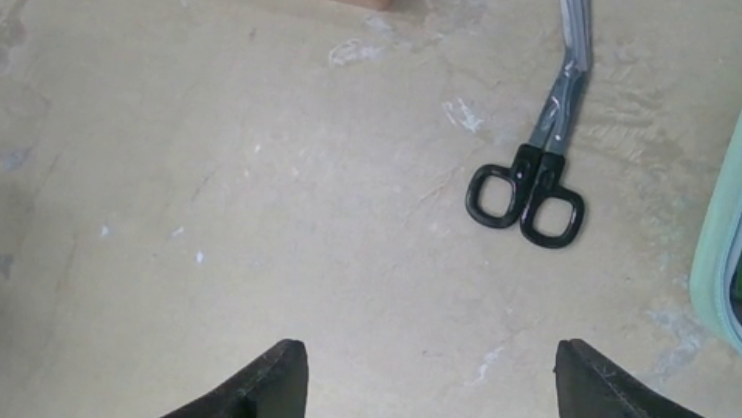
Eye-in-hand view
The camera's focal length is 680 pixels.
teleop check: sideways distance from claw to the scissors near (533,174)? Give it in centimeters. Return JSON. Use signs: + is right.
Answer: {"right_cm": 5.2}
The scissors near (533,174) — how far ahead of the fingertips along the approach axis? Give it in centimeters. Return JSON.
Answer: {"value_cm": 18.5}
